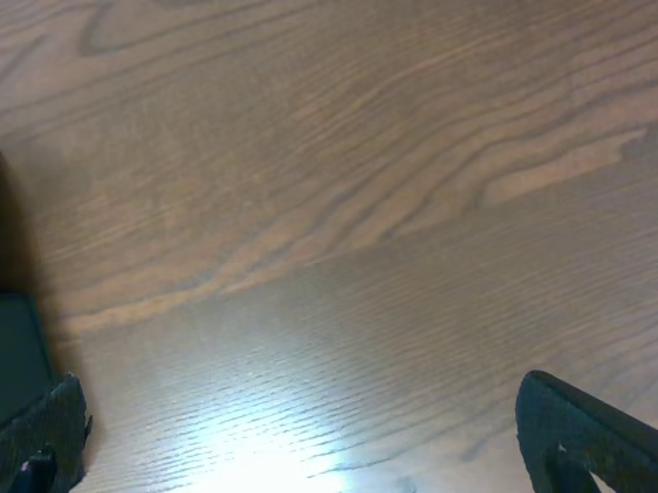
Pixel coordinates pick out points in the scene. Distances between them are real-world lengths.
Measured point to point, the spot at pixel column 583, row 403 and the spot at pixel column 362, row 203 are 29 cm apart.
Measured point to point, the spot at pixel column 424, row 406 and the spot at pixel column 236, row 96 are 30 cm apart.
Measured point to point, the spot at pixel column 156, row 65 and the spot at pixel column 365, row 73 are 18 cm apart.
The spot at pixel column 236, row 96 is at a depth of 37 cm.
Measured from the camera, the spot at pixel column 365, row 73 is 36 cm away.
